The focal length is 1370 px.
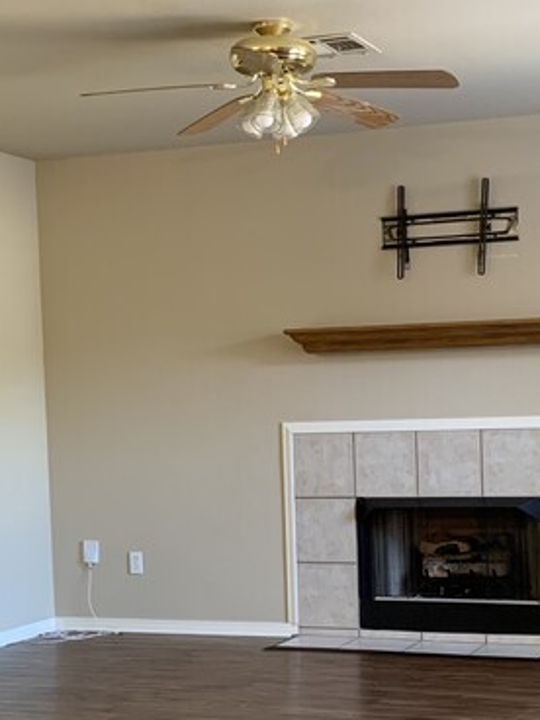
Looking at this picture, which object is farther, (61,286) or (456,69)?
(61,286)

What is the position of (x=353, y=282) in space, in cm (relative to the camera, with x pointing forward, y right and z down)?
(695, 42, -38)

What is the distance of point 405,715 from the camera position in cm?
520

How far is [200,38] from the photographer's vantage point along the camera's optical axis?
5.12 m

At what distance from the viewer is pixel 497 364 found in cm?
662

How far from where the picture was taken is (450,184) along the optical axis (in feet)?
22.1

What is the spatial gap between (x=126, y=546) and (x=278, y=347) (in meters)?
1.38

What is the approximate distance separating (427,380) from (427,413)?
16 cm

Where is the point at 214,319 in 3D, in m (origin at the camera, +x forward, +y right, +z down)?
(7.25, -0.29, -0.20)

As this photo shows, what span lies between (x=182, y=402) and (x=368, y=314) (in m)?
1.13

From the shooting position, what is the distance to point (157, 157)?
734 centimetres

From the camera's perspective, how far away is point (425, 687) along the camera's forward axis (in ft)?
18.7

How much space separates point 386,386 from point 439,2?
2.54 metres

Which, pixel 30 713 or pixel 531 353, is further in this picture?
pixel 531 353

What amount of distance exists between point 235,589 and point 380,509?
0.90 meters

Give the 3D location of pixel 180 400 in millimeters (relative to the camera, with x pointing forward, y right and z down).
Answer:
(7322, -465, 216)

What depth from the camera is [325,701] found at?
551 cm

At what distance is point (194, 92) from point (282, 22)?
1.12m

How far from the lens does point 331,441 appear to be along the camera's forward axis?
274 inches

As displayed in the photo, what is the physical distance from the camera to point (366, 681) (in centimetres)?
587
